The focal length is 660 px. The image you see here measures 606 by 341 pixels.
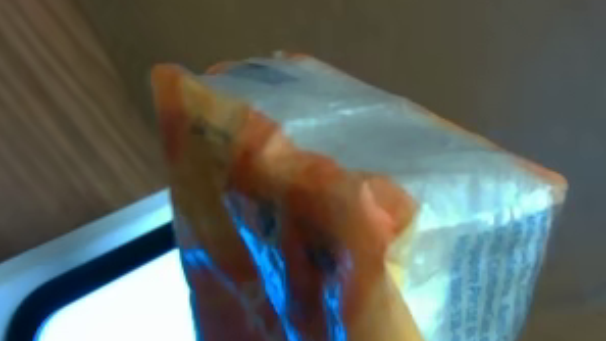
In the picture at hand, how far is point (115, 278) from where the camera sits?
148mm

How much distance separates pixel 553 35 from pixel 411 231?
147 millimetres

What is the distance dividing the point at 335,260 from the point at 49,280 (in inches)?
3.77

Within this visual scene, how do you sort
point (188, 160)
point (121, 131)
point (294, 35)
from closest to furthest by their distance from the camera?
point (188, 160), point (294, 35), point (121, 131)

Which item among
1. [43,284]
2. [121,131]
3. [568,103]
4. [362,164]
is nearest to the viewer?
[362,164]

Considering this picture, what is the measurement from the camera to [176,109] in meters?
0.089

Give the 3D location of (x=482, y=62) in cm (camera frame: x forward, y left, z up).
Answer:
(20.0, -5.5, 3.3)

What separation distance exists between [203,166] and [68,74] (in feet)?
0.599

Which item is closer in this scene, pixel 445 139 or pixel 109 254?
pixel 445 139

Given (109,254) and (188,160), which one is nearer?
(188,160)

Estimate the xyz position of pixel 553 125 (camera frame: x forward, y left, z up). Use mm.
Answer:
(193, -76, 14)

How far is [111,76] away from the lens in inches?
10.38

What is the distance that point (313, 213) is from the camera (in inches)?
2.64

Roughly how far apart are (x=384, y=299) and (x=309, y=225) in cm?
1.2

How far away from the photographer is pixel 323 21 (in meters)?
0.229

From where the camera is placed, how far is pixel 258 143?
2.99 inches

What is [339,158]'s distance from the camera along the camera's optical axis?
0.069 meters

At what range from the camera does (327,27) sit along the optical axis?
229 mm

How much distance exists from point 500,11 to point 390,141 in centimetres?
13.6

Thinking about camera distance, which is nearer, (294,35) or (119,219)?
(119,219)

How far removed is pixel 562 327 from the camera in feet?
0.686

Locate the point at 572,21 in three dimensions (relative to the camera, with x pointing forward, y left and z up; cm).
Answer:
(18.2, -7.6, 4.3)

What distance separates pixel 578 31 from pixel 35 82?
17.7cm
